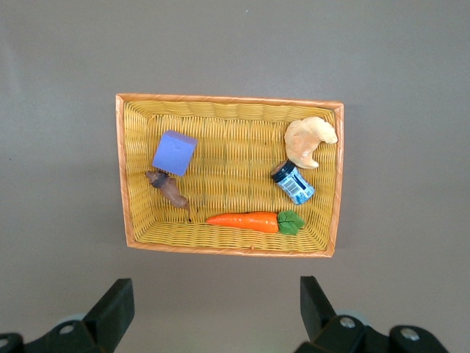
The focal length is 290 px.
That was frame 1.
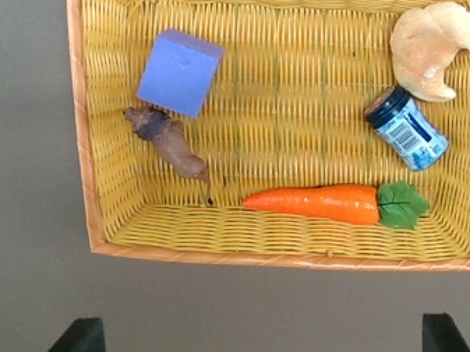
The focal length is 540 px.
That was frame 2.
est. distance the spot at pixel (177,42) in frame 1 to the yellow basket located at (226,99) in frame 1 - 15.9 cm
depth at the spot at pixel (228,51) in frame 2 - 54.3 cm
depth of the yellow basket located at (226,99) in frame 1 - 48.0 cm
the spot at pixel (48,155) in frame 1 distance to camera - 56.9 cm
